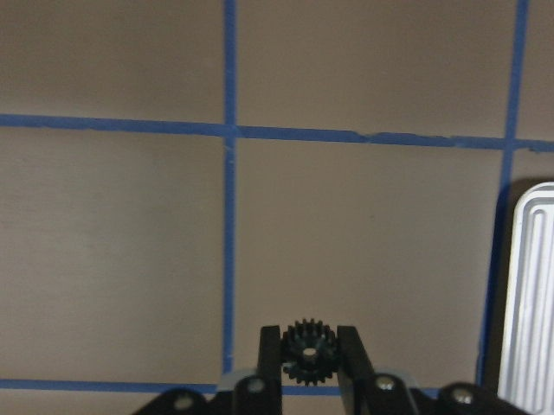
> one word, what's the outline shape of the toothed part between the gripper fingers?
Round
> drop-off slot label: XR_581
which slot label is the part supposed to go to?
XR_581
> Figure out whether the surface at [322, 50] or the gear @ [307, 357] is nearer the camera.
The gear @ [307, 357].
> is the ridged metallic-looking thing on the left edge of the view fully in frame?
It's on the right edge, and it's cut off.
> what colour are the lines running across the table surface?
The lines are blue.
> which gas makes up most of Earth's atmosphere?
Nitrogen
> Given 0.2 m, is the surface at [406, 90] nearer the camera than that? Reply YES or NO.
NO.
